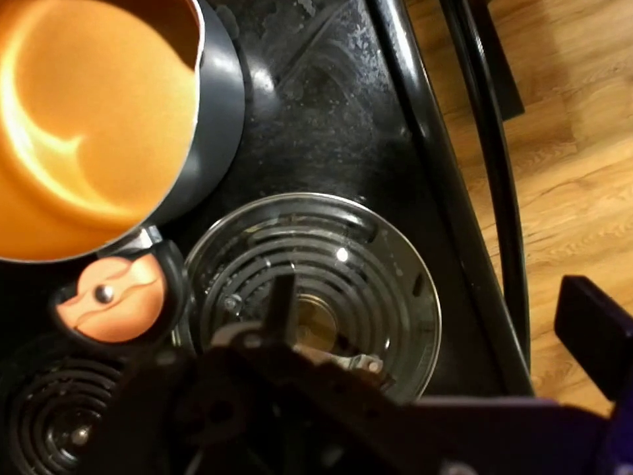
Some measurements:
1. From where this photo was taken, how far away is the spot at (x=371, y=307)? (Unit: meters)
0.423
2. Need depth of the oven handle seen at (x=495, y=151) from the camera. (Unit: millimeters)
462
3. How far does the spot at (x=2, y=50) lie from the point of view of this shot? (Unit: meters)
0.418
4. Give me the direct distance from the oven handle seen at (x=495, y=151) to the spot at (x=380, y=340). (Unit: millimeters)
213
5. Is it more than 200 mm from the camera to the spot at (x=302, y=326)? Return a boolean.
True
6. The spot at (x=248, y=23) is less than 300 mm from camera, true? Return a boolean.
False
